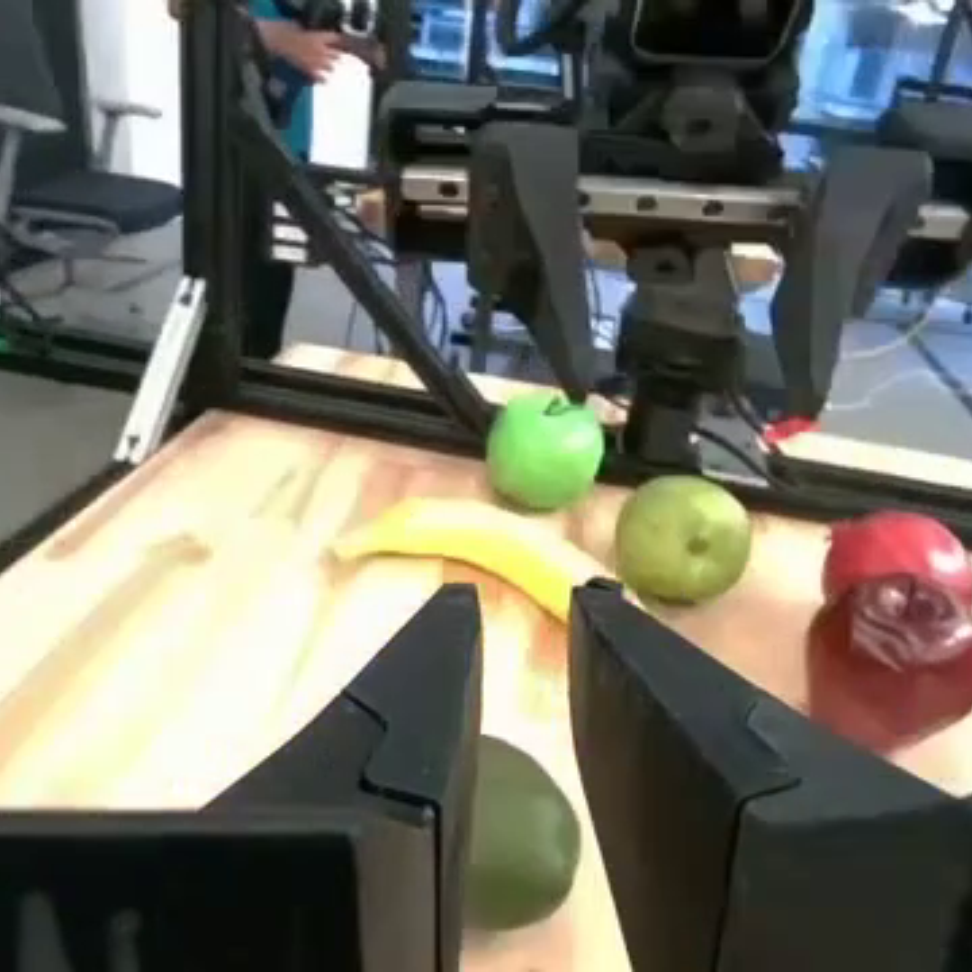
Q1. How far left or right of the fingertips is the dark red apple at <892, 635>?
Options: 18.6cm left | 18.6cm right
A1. 18.6cm right

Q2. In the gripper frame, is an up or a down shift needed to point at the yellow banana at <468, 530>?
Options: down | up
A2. down

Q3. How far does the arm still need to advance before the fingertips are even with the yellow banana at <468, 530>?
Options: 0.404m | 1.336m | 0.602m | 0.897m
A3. 0.404m

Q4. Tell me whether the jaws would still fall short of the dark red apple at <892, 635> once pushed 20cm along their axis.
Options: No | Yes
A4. Yes

